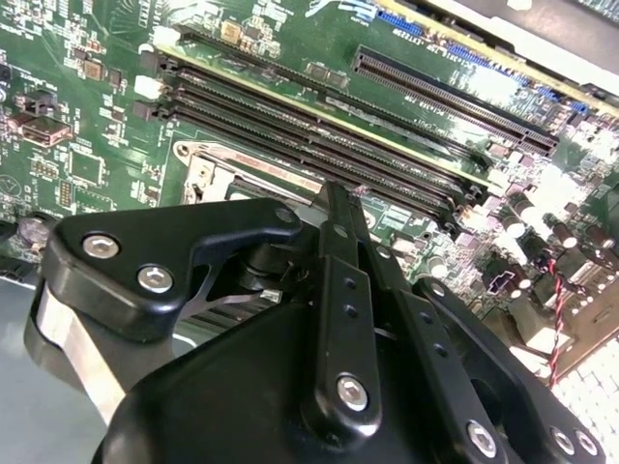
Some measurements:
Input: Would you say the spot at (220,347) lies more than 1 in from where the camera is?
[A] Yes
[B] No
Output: A
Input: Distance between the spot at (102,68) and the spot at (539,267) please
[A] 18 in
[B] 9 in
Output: B
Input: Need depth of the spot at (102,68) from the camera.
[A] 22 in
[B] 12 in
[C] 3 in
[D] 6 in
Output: D
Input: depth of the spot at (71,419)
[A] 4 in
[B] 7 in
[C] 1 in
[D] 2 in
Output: B
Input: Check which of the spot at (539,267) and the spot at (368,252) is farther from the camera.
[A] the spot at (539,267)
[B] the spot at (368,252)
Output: A
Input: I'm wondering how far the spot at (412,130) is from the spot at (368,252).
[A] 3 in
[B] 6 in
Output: A
